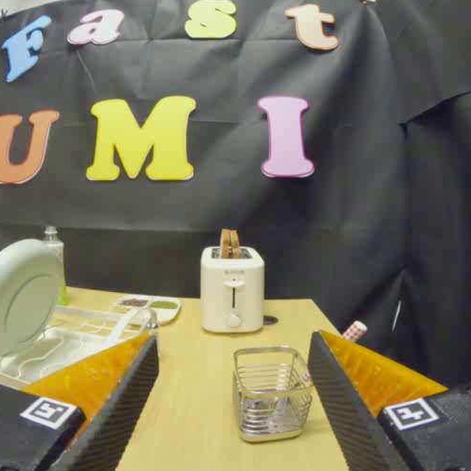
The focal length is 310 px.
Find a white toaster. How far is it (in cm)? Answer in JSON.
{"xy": [232, 287], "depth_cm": 54.8}
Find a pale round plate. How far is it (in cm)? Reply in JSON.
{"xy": [13, 298], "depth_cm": 27.2}
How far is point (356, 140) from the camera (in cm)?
95.7
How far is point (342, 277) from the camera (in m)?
0.945
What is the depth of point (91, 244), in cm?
88.4
